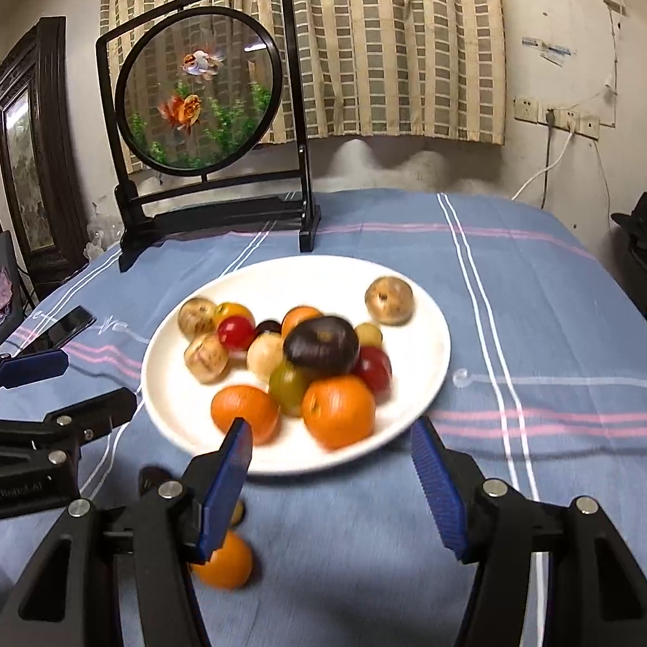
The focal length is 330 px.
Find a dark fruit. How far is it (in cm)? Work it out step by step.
Position in the image: (324, 344)
Opposite edges: (283, 351), (358, 342)
Apparent size = sqrt((358 - 283)^2 + (351 - 342)^2) = 76 px
True size: about 4.4 cm
Depth = focal length * true size / apparent size = 330 * 4.4 / 76 = 19.1 cm
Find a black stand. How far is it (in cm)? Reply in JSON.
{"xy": [297, 212], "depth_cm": 49.7}
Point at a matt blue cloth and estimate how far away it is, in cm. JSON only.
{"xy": [561, 392], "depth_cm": 21.4}
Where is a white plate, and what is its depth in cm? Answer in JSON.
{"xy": [330, 283], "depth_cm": 34.7}
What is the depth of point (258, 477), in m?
0.200
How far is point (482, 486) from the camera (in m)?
0.075
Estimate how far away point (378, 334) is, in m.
0.270
